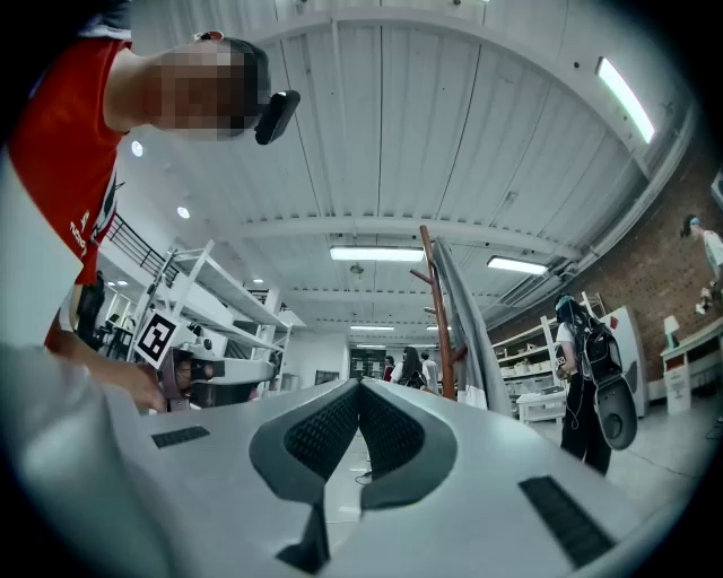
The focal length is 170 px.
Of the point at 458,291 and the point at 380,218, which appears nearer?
the point at 458,291

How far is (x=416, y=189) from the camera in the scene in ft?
5.141

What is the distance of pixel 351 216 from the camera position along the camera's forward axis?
6.274 feet

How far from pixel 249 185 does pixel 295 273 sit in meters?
1.701

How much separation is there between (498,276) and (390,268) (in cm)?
207.2

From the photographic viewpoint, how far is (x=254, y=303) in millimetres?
1749

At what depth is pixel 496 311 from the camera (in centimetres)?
377.6

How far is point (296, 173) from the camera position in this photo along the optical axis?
1459 mm

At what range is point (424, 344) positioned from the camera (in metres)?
5.145

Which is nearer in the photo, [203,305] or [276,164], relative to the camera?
[276,164]

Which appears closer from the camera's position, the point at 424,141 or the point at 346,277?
the point at 424,141

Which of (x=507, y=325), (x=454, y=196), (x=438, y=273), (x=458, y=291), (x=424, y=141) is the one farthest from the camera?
(x=507, y=325)

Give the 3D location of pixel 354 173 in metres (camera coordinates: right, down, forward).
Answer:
(-0.079, -1.111, 1.469)

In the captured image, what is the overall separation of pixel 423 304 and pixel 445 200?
2.508 meters

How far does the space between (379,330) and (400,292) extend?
1.782 meters

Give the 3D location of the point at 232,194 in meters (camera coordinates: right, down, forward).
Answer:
(-1.560, -1.121, 1.604)

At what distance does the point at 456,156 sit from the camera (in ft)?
3.984

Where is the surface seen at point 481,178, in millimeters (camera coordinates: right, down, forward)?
(1206, -1104, 1343)

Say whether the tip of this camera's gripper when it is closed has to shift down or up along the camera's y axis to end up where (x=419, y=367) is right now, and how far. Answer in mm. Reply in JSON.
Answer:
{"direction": "down", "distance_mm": 792}

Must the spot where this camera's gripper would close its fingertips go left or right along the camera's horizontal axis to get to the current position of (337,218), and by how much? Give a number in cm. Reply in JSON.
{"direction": "left", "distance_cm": 28.5}

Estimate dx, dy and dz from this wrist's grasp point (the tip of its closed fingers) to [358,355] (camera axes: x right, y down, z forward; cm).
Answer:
(-10.4, 199.2, 488.8)

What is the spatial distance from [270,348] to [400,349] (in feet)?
12.703

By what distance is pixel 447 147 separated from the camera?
1164 millimetres

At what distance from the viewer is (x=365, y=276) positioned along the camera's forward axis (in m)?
2.949

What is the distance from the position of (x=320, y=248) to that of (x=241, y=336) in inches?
61.98

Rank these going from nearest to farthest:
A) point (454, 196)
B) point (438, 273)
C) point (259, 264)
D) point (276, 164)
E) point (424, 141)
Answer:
1. point (438, 273)
2. point (424, 141)
3. point (276, 164)
4. point (454, 196)
5. point (259, 264)

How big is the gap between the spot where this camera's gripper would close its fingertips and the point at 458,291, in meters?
0.415
